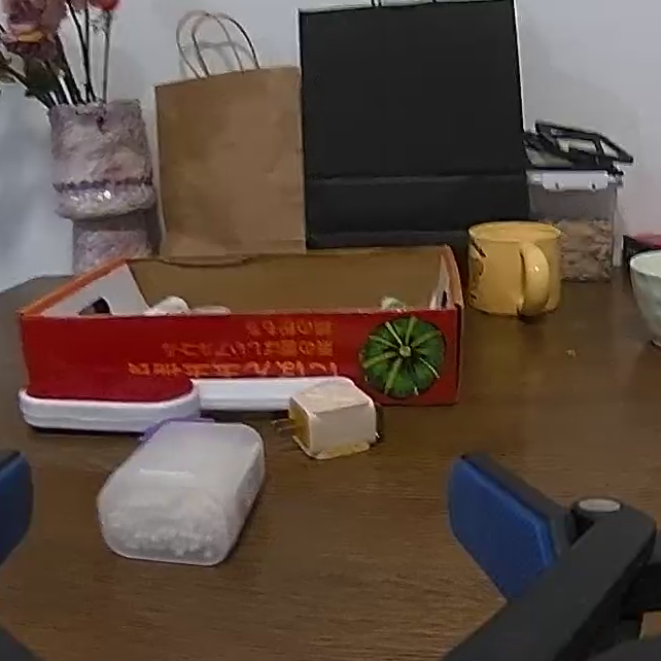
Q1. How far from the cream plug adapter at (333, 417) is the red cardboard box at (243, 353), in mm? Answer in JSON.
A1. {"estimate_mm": 107}

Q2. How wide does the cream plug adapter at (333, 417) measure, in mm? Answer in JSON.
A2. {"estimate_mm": 53}

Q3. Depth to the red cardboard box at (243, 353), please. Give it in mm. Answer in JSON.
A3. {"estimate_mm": 541}

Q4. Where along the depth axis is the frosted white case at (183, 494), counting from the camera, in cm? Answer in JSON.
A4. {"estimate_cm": 35.5}

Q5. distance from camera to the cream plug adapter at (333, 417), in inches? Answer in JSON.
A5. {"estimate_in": 17.9}

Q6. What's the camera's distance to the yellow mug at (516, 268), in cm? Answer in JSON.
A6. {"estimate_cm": 70.6}

